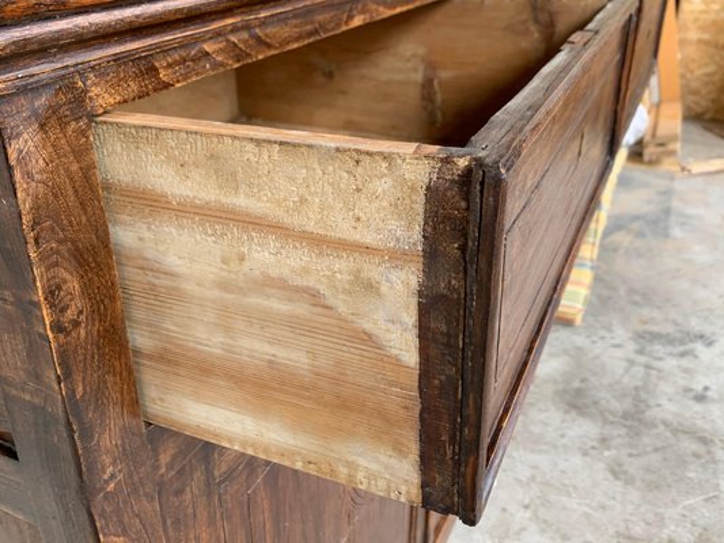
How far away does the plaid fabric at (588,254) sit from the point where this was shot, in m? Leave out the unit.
2.090
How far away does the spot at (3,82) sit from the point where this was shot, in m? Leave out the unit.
0.766
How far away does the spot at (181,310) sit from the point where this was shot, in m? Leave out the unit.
0.832
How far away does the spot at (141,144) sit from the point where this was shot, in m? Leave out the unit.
0.803
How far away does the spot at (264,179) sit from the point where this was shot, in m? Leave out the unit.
0.785
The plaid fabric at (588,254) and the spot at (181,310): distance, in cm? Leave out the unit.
137.1
